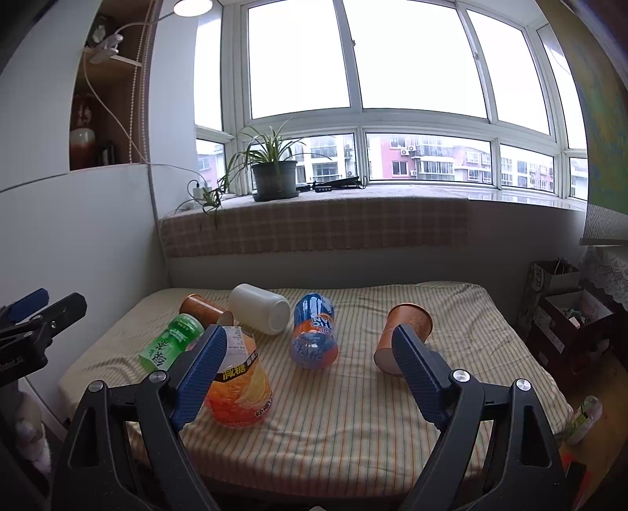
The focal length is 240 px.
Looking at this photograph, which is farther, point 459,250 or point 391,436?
point 459,250

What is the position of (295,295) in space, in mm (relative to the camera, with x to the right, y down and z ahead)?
(-30, 74, 519)

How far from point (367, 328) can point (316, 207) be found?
32.6cm

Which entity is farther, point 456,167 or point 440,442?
point 456,167

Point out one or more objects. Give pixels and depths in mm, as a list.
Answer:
- striped cloth-covered table (334,425): 216 mm

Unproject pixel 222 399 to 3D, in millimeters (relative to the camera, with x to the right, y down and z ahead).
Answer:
(-85, 135, 198)

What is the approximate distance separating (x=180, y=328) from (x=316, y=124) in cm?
121.1

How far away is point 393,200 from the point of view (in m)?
0.551

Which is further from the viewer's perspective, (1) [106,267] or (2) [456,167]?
(2) [456,167]

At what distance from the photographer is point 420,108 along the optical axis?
3.557 feet

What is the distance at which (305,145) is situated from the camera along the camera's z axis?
123.5cm

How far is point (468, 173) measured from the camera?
114.9 cm

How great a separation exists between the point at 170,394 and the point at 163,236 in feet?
2.459

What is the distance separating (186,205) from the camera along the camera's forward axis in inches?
31.35

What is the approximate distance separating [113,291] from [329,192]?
725mm

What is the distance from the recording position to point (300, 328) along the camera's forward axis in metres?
0.305

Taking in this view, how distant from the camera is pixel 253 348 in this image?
0.221m

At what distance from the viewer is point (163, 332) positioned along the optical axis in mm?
313
